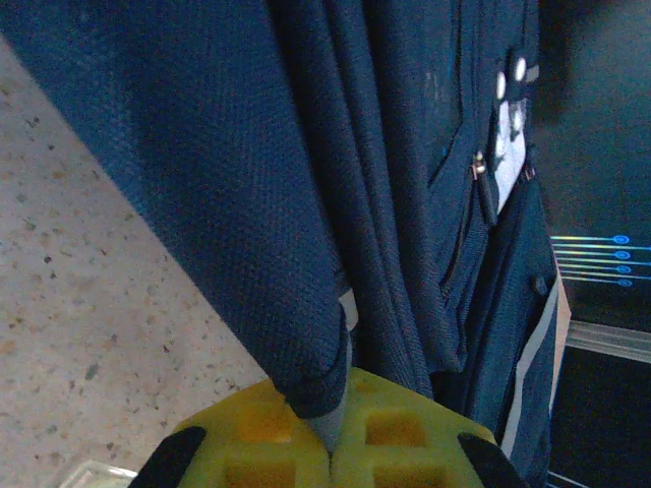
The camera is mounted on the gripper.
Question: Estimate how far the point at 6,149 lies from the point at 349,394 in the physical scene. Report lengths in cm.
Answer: My estimate is 12.0 cm.

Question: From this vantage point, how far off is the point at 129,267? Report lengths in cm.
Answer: Its depth is about 14.3 cm.

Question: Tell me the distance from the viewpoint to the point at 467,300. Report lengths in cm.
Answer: About 22.4 cm from the camera.

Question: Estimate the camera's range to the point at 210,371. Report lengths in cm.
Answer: About 17.0 cm from the camera.

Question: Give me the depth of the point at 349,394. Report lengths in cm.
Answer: It's 7.5 cm away.

